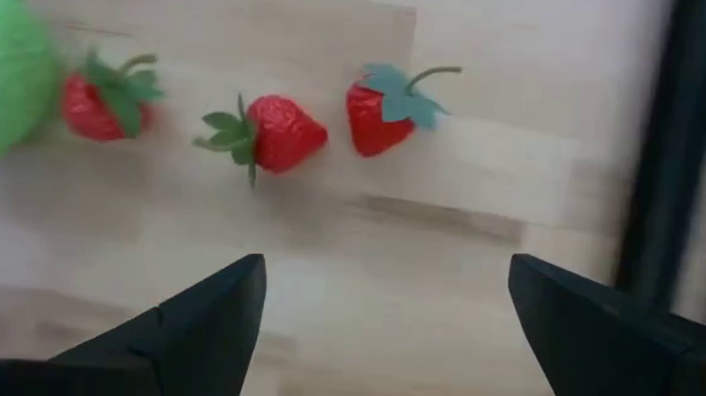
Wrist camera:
Operator: Please report the distance between the lens and the point at (254, 180).
Robot: 19.0 cm
Operator: I'd like the distance from the camera to the point at (342, 364).
Robot: 19.8 cm
Operator: What's the length of the vector from the point at (592, 243) to the point at (290, 194)?
Robot: 15.0 cm
